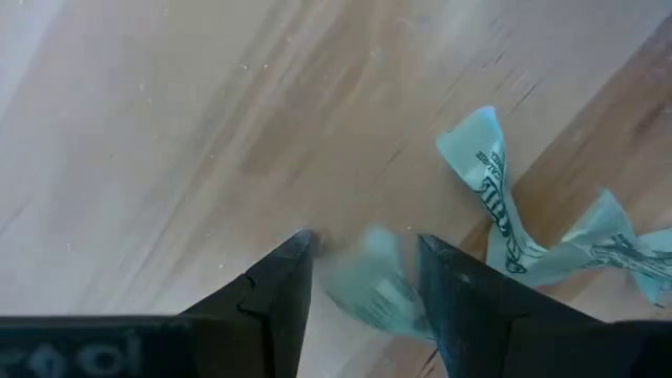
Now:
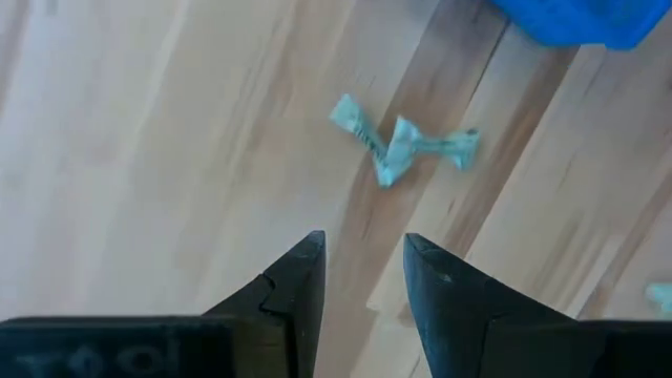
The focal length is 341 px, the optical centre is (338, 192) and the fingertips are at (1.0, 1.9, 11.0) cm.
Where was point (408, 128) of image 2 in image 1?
[614, 220]
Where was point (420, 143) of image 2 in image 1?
[621, 251]
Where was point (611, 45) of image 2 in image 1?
out of view
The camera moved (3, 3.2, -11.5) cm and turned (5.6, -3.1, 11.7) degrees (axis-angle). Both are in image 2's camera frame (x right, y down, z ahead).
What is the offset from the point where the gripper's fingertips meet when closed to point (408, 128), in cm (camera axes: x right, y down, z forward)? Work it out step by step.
Same point in image 1: (614, 220)
Lens distortion: small
With the camera's turn undone = (614, 220) rotated by (-5.6, 3.1, -11.7) degrees = (651, 194)
Shift in x = 651 − 408 = 243 px
Pixels from centre = 651 − 338 = 313 px
Depth = (focal length × move right − pixels from centre × move ahead) ÷ shift = (341 × 3 − 313 × (-11.5)) ÷ 243 = (1023 − (-3599.5)) ÷ 243 = 4622.5 ÷ 243 = 19.0 cm
Right of the camera = (x − centre x) × depth ÷ focal length = (408 − 338) × 19.0 ÷ 341 = 3.9 cm
Down from the camera = (y − centre y) × depth ÷ focal length = (128 − 192) × 19.0 ÷ 341 = -3.6 cm
Offset = (right, down, depth) − fingertips = (3.9, -3.6, 19.0) − (1.0, 1.9, 11.0) = (2.9, -5.5, 8.0) cm
Between the fingers? no
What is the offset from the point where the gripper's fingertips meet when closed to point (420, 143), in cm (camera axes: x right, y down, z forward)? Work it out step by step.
Same point in image 1: (621, 251)
Lens distortion: small
With the camera's turn undone = (621, 251) rotated by (-5.6, 3.1, -11.7) degrees = (668, 225)
Shift in x = 668 − 420 = 248 px
Pixels from centre = 668 − 338 = 330 px
Depth = (focal length × move right − pixels from centre × move ahead) ÷ shift = (341 × 3 − 330 × (-11.5)) ÷ 248 = (1023 − (-3795)) ÷ 248 = 4818 ÷ 248 = 19.4 cm
Right of the camera = (x − centre x) × depth ÷ focal length = (420 − 338) × 19.4 ÷ 341 = 4.7 cm
Down from the camera = (y − centre y) × depth ÷ focal length = (143 − 192) × 19.4 ÷ 341 = -2.8 cm
Offset = (right, down, depth) − fingertips = (4.7, -2.8, 19.4) − (1.0, 1.9, 11.0) = (3.7, -4.7, 8.4) cm
Between the fingers? no
